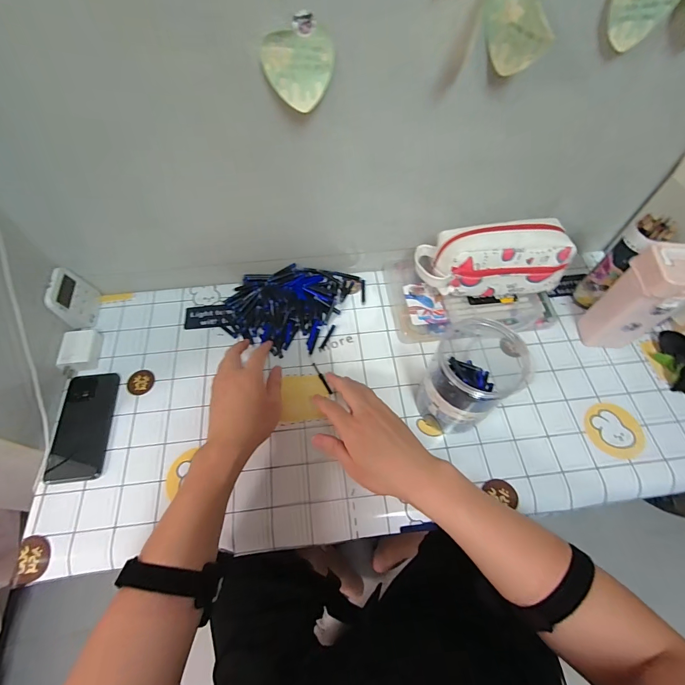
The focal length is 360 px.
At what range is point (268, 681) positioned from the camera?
1.588ft

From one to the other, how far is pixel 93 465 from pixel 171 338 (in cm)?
20.7

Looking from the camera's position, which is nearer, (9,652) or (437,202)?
(437,202)

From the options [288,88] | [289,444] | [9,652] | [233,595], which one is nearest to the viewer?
[288,88]

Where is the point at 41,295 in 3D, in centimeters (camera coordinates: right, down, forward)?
(-43.8, -6.9, 51.9)

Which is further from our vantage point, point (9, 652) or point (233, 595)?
point (9, 652)

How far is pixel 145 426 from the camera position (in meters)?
0.504

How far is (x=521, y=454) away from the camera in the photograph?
0.495 meters

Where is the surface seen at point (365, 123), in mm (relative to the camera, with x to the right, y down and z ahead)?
(34, -330, 536)

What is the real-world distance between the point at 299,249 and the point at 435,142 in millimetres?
280

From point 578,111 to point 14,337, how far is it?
2.442 feet

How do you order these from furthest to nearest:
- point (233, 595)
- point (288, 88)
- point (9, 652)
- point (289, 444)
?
point (9, 652) > point (233, 595) > point (289, 444) > point (288, 88)

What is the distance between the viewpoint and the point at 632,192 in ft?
1.906

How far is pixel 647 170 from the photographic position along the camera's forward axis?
21.71 inches

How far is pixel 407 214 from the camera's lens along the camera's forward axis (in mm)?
638

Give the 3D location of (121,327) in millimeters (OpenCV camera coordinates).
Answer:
(-366, -25, 589)

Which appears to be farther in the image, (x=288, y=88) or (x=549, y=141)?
(x=549, y=141)

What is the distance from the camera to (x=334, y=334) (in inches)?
22.98

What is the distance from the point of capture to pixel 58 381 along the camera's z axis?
1.722 ft

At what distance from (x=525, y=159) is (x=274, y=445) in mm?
560

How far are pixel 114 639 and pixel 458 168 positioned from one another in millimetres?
688

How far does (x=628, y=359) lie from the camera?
0.569 meters

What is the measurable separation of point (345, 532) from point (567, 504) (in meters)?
0.296
